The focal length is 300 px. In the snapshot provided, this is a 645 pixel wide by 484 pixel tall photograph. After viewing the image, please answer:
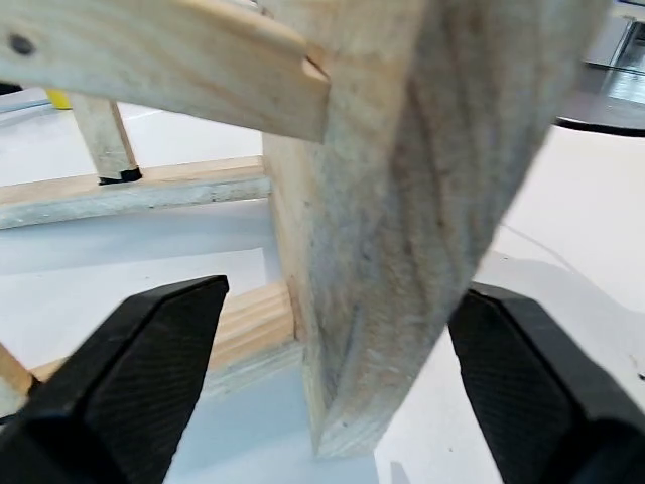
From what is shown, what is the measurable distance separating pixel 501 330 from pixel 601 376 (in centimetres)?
1.7

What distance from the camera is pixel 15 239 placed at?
0.219m

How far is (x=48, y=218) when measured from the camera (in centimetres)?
22.3

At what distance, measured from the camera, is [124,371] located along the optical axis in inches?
2.17

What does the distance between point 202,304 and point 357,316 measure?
47mm

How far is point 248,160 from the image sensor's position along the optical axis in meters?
0.250

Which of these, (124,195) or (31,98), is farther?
(31,98)

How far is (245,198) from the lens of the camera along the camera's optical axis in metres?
0.237

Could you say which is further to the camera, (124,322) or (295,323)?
(295,323)

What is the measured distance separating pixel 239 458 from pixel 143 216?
0.666ft

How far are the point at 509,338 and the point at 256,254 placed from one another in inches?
6.65

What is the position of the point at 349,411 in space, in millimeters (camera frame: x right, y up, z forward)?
(6, -42, 87)

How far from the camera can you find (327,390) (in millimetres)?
86

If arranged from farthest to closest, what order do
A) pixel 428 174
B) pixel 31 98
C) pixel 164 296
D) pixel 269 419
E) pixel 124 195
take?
pixel 31 98
pixel 124 195
pixel 269 419
pixel 164 296
pixel 428 174

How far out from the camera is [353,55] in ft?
0.182

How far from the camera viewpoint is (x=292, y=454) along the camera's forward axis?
4.66 inches

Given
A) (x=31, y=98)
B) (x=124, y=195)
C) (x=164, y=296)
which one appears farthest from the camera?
(x=31, y=98)

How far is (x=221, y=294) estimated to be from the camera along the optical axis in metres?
0.097

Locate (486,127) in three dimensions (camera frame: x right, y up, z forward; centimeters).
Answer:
(2.1, 1.8, 4.1)

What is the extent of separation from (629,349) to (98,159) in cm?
34.1

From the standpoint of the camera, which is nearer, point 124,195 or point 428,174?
point 428,174

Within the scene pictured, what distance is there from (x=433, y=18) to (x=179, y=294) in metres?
0.073

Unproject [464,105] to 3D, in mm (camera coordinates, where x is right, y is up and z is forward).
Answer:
(17, 20, 39)
